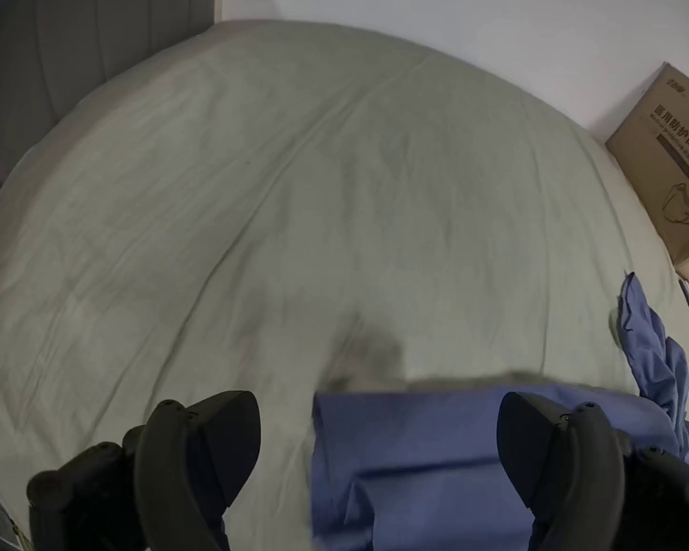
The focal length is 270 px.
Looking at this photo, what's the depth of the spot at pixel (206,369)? About 141 millimetres.
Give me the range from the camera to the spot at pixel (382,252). About 197 millimetres.
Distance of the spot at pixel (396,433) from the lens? About 135 millimetres.
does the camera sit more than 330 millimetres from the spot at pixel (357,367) No.
